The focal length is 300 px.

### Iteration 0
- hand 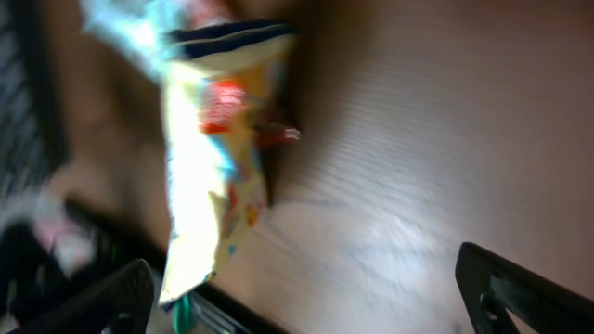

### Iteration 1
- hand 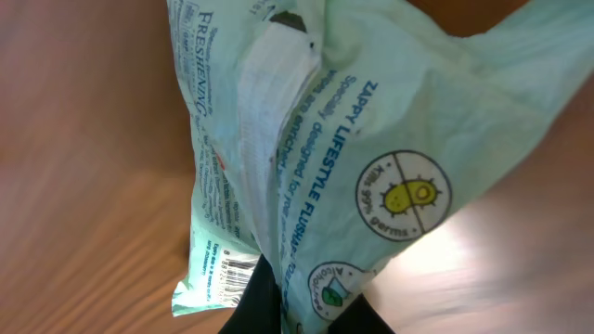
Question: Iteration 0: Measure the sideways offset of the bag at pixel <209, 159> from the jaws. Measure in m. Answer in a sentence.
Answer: It's 0.052 m to the left.

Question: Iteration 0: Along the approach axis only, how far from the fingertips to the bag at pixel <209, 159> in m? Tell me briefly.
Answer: 0.096 m in the pointing direction.

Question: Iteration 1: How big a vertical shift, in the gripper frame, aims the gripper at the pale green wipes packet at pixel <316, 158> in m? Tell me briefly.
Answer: 0.047 m up in the wrist view.

